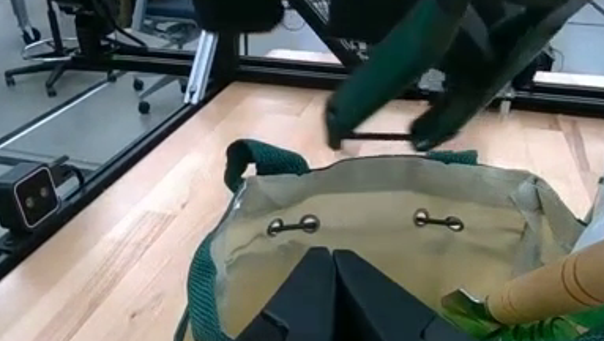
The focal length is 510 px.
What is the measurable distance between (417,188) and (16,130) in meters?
2.700

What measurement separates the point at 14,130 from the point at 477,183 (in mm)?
2723

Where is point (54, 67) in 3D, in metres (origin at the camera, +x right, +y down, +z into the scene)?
(-1.540, -0.642, 3.151)

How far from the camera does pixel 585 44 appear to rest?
3.739m

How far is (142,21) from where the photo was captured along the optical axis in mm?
2526

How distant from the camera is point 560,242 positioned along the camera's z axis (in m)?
0.233

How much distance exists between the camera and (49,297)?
36.7 cm

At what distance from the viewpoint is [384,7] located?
0.203 m

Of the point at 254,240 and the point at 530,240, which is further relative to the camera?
the point at 530,240

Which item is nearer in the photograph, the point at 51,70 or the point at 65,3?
the point at 65,3

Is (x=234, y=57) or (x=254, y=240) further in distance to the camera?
(x=234, y=57)

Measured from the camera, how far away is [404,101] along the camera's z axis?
0.724 m

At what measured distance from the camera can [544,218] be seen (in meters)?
0.240

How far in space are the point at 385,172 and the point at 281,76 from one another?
54.9 cm

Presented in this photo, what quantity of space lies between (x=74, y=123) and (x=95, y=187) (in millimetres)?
2314

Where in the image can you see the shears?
(418, 62)

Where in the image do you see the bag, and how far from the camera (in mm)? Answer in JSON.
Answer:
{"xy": [385, 245], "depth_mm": 250}

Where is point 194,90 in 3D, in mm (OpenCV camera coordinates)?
(-152, -112, 723)

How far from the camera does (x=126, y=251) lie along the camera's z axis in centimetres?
41.6
